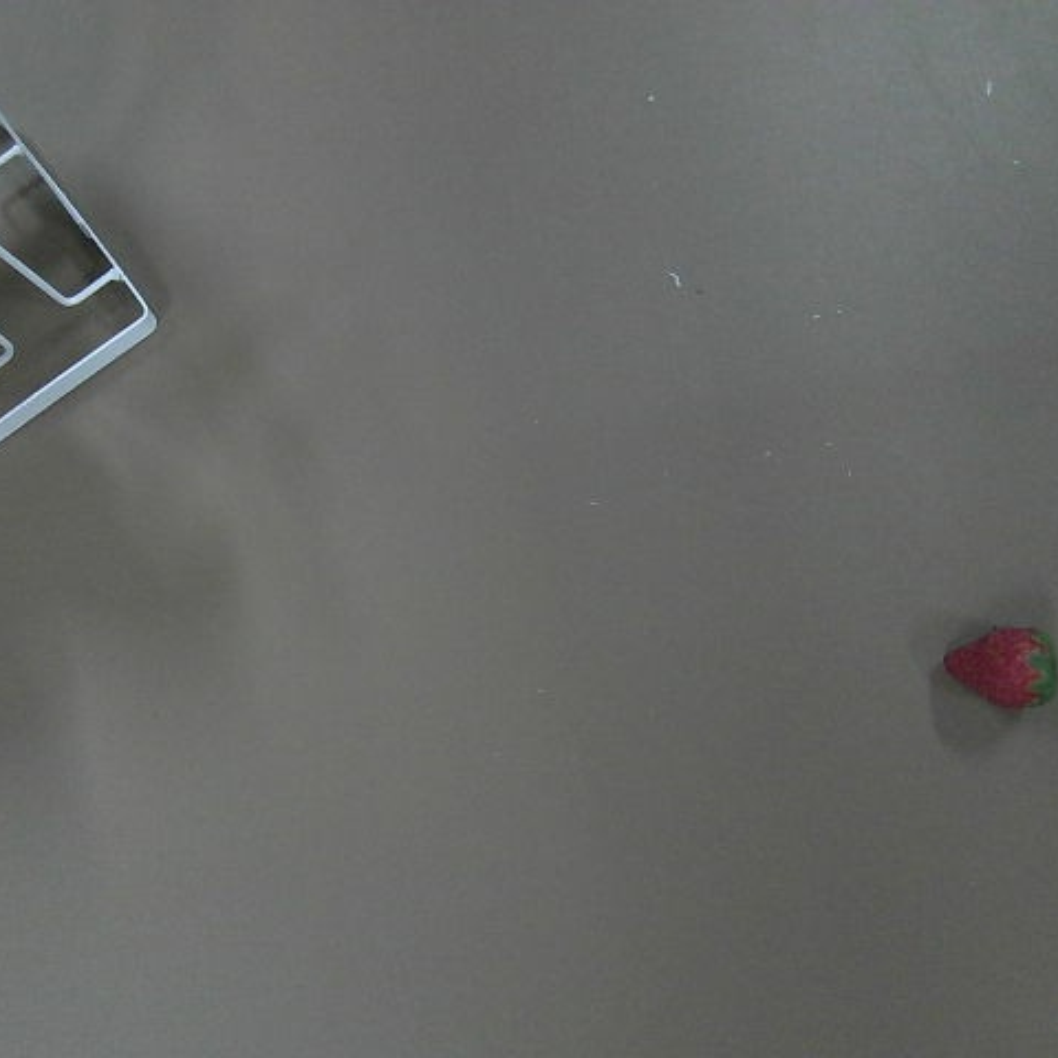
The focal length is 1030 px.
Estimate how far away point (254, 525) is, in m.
0.431
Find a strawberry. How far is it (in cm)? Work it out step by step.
Pixel: (1008, 666)
Opposite edges: (1000, 629), (1000, 706)
Span in pixels = 706 - 629 = 77 px
Real span ~ 2.8 cm
Depth = focal length * real span / span in pixels = 1030 * 2.8 / 77 = 37.5 cm
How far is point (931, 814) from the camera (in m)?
0.390
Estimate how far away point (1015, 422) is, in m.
0.418
